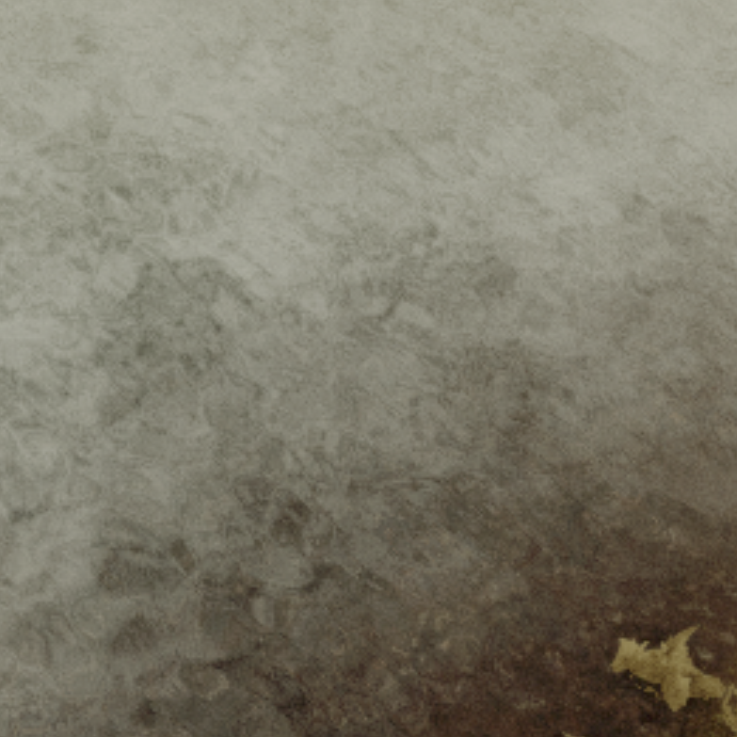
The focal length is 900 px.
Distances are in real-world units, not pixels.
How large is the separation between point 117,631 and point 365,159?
4.72 metres

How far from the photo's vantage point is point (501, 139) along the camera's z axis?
8512mm

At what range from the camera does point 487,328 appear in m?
6.92

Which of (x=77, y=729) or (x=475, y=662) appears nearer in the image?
(x=77, y=729)

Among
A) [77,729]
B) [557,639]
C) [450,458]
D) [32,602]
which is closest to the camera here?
[77,729]

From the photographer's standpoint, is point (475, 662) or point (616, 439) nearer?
point (475, 662)

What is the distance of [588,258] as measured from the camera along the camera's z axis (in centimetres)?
761

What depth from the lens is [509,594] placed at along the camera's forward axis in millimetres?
5439

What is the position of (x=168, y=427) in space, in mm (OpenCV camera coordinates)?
(-1346, 422, 5898)

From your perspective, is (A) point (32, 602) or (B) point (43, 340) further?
(B) point (43, 340)

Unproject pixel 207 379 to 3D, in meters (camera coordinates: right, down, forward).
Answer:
(-1.13, 0.11, 6.22)

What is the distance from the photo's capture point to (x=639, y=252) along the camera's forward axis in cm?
774

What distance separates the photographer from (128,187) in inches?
292

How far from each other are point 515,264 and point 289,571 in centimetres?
333

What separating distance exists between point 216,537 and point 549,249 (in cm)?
376

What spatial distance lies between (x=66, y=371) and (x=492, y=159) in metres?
4.20

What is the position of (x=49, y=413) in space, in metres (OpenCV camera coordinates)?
(-2.13, 0.32, 5.85)

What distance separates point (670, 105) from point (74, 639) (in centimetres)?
739

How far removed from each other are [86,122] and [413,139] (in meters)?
2.82

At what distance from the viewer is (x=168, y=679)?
15.6ft

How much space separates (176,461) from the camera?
5735mm

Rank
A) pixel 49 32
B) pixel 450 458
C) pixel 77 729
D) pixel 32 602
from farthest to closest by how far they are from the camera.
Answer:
pixel 49 32 → pixel 450 458 → pixel 32 602 → pixel 77 729

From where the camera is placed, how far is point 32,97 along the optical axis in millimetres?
8032
